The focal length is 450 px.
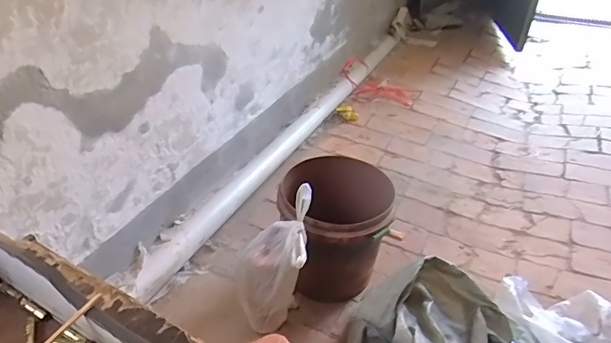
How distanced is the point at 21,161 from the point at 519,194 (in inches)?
54.30

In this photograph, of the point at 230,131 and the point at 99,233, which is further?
the point at 230,131

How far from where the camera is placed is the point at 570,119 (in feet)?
6.144

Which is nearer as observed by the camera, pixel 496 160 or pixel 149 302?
pixel 149 302

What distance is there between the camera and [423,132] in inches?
68.60

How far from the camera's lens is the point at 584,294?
1.002 meters

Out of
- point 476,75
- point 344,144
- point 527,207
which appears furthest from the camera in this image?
point 476,75

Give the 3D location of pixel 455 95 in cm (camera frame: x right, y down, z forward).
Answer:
(67.8, -34.5, 204.9)

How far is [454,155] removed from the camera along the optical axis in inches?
64.89

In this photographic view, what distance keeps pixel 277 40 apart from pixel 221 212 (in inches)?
20.58

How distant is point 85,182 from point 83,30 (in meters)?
0.276

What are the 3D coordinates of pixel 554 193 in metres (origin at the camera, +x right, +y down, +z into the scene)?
(0.795, 0.071, 1.452)

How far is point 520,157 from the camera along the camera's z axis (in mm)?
1660

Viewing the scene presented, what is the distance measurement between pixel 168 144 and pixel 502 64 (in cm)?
194.3

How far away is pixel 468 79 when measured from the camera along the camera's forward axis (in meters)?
2.159

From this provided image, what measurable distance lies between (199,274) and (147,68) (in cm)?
50.7

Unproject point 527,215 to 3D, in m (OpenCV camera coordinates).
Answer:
(0.673, 0.133, 1.375)

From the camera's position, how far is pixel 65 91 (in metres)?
0.721

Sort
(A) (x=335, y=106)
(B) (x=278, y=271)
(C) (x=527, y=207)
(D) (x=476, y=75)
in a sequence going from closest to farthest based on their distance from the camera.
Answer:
(B) (x=278, y=271), (C) (x=527, y=207), (A) (x=335, y=106), (D) (x=476, y=75)

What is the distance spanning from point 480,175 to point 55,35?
1341mm

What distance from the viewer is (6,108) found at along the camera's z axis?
25.27 inches

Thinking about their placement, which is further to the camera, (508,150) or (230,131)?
(508,150)

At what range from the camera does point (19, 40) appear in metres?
0.627
